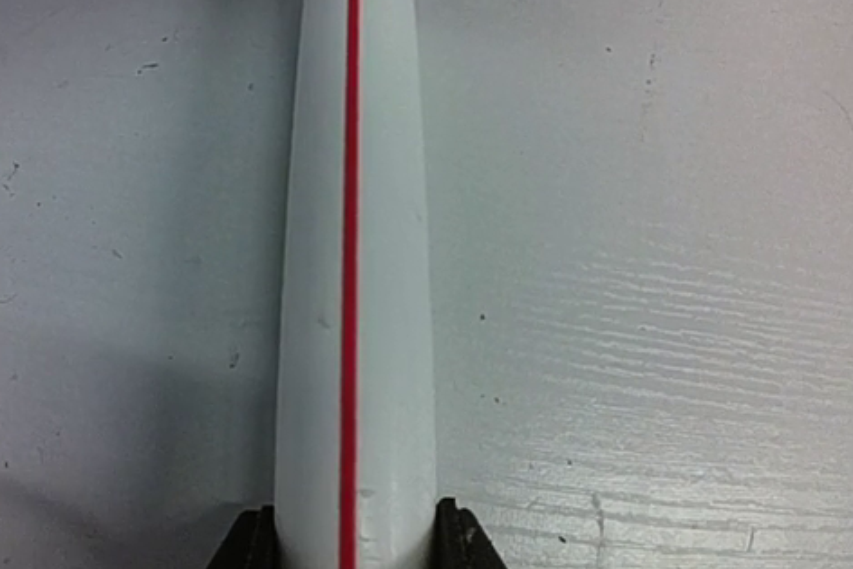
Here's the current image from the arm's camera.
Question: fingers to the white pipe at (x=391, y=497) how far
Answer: approx. 1.0 centimeters

